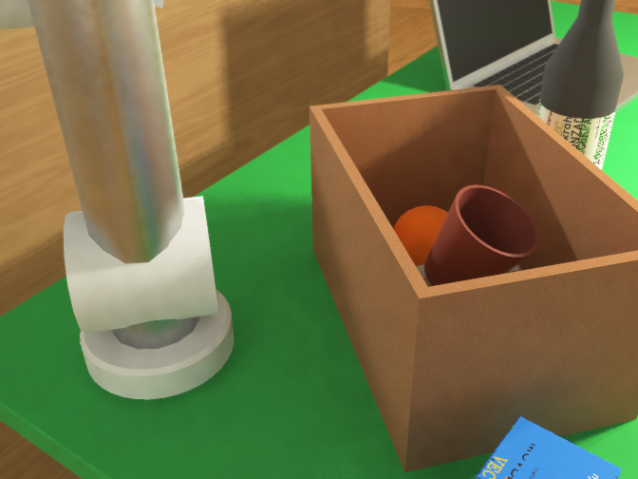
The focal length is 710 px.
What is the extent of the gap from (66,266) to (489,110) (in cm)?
43.4

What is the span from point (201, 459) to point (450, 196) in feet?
1.268

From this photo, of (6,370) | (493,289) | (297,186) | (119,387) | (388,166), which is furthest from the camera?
(297,186)

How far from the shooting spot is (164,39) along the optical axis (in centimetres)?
120.1

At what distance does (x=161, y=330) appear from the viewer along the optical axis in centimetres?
59.2

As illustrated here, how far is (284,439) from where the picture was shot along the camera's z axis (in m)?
0.562

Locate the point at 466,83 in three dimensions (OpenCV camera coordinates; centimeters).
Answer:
(23.7, -25.0, 112.6)

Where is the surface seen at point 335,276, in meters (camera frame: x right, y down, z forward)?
(0.016, 0.035, 0.676)

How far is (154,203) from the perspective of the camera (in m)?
0.524

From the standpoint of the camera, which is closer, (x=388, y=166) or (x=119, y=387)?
(x=119, y=387)

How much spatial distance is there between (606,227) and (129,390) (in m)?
0.410

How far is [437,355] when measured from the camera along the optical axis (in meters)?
0.470

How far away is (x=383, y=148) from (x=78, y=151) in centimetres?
32.1

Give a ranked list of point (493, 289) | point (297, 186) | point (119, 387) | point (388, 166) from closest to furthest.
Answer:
1. point (493, 289)
2. point (119, 387)
3. point (388, 166)
4. point (297, 186)

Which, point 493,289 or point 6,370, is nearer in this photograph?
point 493,289

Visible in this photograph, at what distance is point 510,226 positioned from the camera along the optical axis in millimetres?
596

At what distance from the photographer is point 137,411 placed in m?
0.590

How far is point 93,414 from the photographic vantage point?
0.587 metres

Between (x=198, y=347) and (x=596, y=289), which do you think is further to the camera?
(x=198, y=347)

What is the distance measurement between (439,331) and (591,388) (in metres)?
0.158

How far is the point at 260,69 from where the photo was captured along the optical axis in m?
1.438

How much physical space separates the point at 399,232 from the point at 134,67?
1.067 ft

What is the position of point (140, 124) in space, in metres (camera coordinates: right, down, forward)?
(-0.121, -0.078, 0.484)
